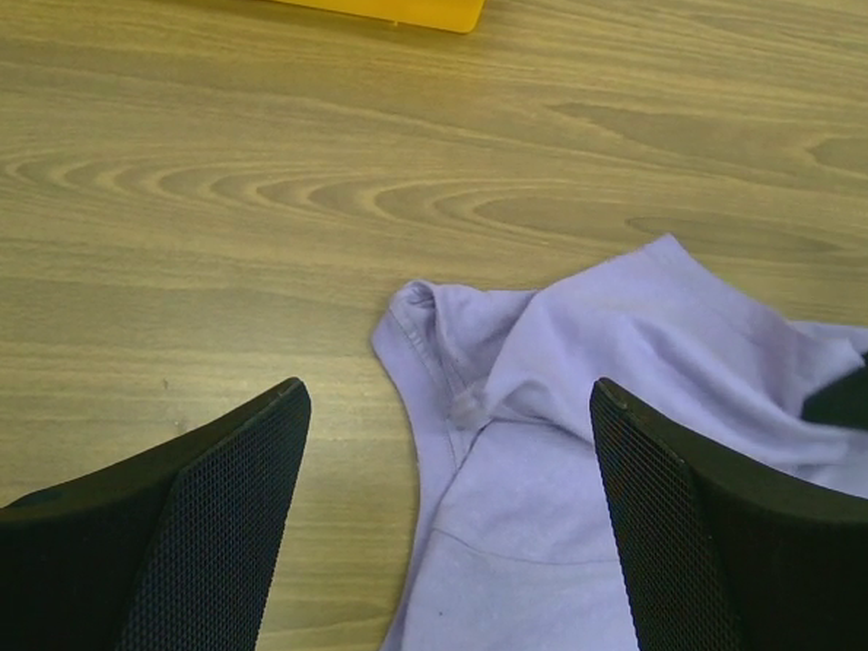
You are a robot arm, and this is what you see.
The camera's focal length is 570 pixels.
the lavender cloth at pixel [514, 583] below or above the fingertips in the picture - Below
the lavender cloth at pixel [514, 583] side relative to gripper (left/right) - Right
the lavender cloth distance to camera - 27.6 cm
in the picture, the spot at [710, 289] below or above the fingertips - Above
